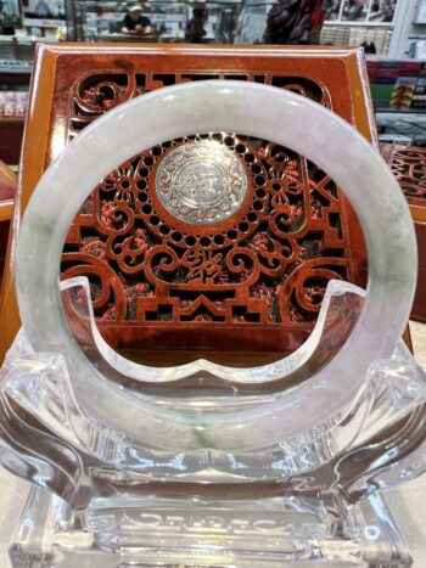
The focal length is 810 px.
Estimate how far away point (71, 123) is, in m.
0.209
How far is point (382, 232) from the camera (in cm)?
15.4
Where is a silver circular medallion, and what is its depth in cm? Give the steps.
Location: (201, 183)
Edge pixels: (156, 180), (246, 184)
Apparent span = √((246 - 156)² + (184 - 180)²) = 90 px
True span ≈ 2.3 cm
Depth = focal length × true span / apparent span = 810 × 2.3 / 90 = 20.7 cm
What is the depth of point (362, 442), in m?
0.154
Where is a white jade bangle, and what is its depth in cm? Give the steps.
Location: (261, 124)
Edge pixels: (16, 263), (414, 248)
Apparent span = √((414 - 16)² + (263 - 248)²) = 398 px
True span ≈ 7.6 cm
Depth = focal length × true span / apparent span = 810 × 7.6 / 398 = 15.5 cm
